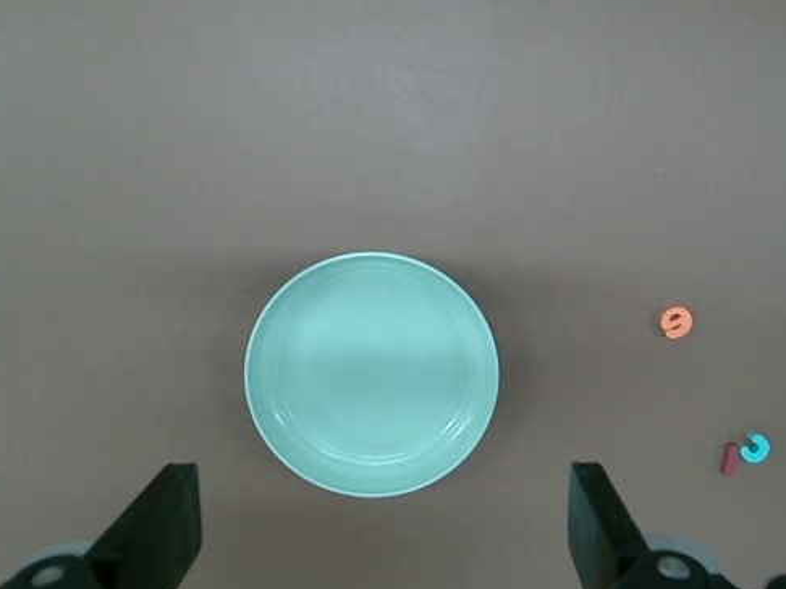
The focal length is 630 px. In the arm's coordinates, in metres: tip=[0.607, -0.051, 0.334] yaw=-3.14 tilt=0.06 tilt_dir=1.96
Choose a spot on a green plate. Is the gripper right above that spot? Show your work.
Green plate: at (374, 372)
Spot straight below the gripper: (402, 260)
Offset right in the image ≈ -0.025 m
Offset up in the image ≈ -0.096 m
Image right, in the arm's axes = (cos(yaw), sin(yaw)) = (cos(-3.14), sin(-3.14)) = (-1.000, -0.002)
Image up, in the arm's axes = (-sin(yaw), cos(yaw)) = (0.002, -1.000)
Move = offset right × image right + offset up × image up = -0.025 × (-1.000, -0.002) + (-0.096) × (0.002, -1.000) = (0.025, 0.096) m
New position = tip + move = (0.607, -0.051) + (0.025, 0.096) = (0.632, 0.045) m
Distance to move = √(0.025² + 0.096²) = 0.099 m
Lined up (within 0.02 m)? 0.099 ≥ 0.02, so no
